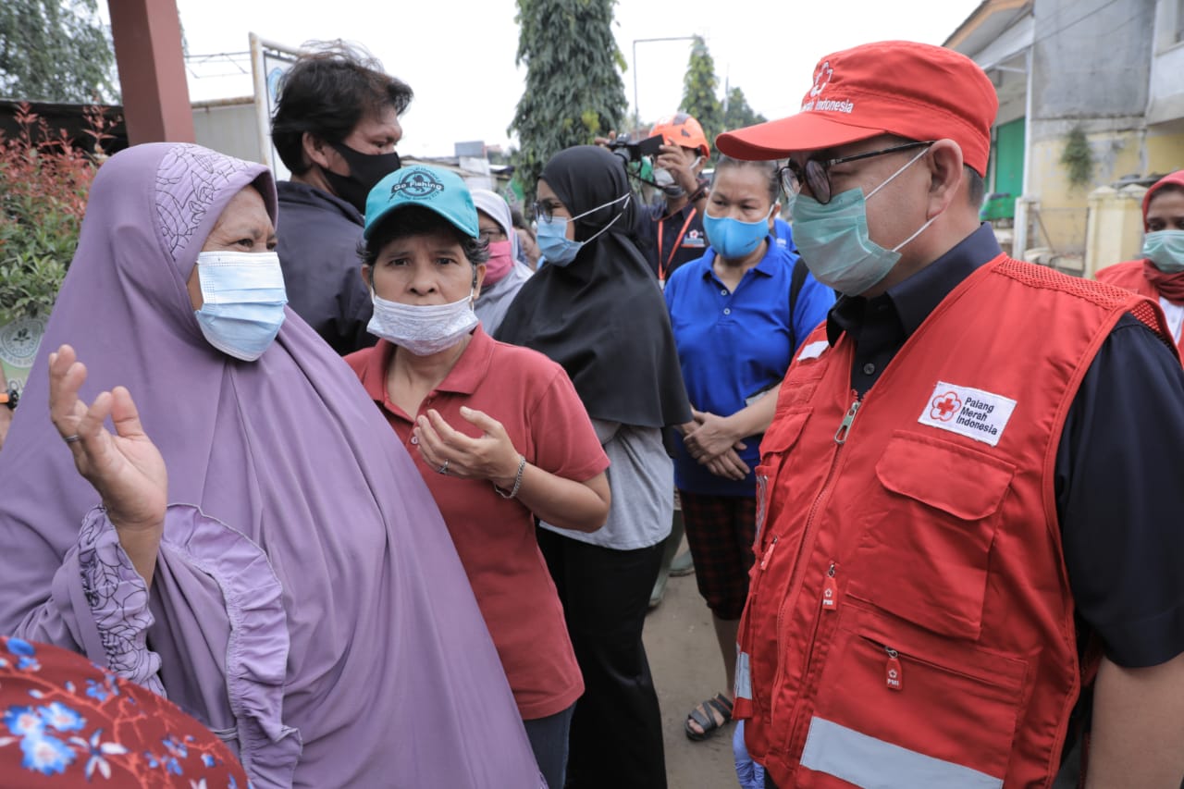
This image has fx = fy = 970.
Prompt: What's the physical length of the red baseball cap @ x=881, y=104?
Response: approx. 277 mm

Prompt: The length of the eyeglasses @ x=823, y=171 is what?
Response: approx. 166 mm

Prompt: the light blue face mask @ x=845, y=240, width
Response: approx. 149 mm

